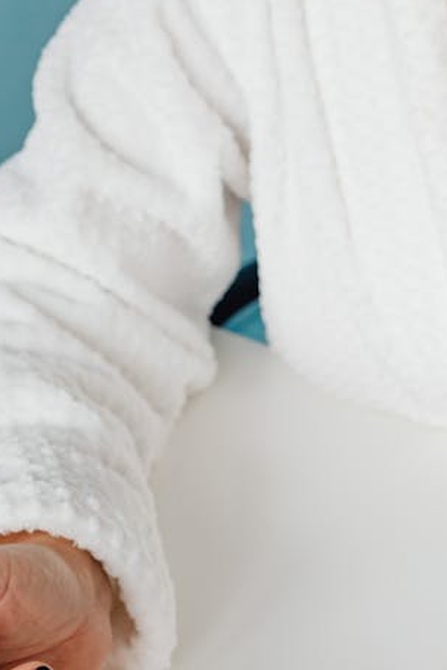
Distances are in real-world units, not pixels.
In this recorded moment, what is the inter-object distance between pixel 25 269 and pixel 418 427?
0.30m

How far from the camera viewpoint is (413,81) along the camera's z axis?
1.29 m

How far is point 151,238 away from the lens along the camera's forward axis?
4.44 feet

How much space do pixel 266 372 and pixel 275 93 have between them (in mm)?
213

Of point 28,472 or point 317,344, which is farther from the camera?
point 317,344

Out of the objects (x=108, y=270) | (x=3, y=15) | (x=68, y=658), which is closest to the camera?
(x=68, y=658)

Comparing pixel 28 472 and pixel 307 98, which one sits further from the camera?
pixel 307 98

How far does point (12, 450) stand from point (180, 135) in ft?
1.15

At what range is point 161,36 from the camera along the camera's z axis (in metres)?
1.38

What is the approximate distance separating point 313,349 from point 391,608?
0.35m

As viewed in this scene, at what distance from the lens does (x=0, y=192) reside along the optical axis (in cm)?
135

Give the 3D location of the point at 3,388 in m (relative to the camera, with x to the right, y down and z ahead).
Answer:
(-0.14, 0.04, 1.19)

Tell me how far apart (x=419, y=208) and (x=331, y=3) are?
0.56ft

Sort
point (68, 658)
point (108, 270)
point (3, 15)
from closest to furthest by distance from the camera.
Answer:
point (68, 658), point (108, 270), point (3, 15)

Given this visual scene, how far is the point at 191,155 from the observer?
1379 mm

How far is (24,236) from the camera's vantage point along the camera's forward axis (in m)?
1.32

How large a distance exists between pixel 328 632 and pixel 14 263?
40cm

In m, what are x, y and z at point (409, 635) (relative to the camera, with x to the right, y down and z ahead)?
(0.11, 0.18, 1.06)

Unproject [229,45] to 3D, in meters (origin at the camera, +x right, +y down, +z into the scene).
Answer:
(0.00, -0.22, 1.39)

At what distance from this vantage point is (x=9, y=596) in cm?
101

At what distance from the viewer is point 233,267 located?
1.43 m

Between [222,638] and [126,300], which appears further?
[126,300]

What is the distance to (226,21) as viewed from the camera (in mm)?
1384
